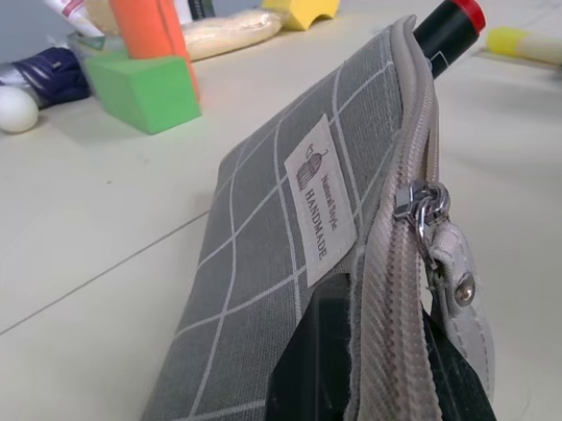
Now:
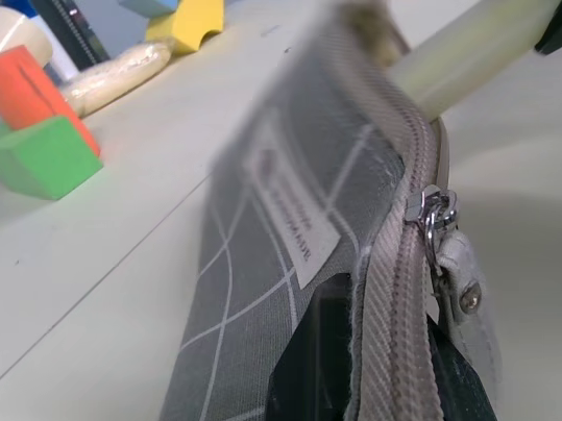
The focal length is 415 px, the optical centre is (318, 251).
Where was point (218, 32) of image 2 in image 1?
[329, 18]
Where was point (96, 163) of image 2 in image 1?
[196, 109]
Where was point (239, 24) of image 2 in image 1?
[351, 15]
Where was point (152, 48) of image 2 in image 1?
[267, 16]
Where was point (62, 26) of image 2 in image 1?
out of view
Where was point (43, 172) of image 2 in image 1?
[149, 105]
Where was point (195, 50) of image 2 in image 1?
[304, 29]
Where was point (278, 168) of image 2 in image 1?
hidden
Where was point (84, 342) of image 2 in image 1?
[172, 273]
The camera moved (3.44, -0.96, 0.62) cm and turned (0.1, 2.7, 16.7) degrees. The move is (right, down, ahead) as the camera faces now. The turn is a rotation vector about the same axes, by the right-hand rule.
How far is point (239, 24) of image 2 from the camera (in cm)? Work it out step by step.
Same point in image 1: (351, 15)
Lens distortion: small
Corrected for the turn = (351, 15) rotated by (-0.1, -2.7, -16.7) degrees = (263, 19)
Parallax in x = 263 − 239 = 24 px
Pixels from centre = 263 − 318 = -55 px
Depth = (focal length × move right − pixels from centre × move ahead) ÷ parallax = (415 × 3.44 − (-55) × 0.62) ÷ 24 = (1427.6 − (-34.1)) ÷ 24 = 1461.7 ÷ 24 = 60.9 cm
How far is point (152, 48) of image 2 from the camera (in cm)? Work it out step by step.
Same point in image 1: (267, 16)
Lens distortion: small
Corrected for the turn = (267, 16) rotated by (-0.1, -2.7, -16.7) degrees = (181, 42)
Parallax in x = 181 − 152 = 29 px
Pixels from centre = 181 − 318 = -137 px
Depth = (focal length × move right − pixels from centre × move ahead) ÷ parallax = (415 × 3.44 − (-137) × 0.62) ÷ 29 = (1427.6 − (-84.94)) ÷ 29 = 1512.54 ÷ 29 = 52.2 cm
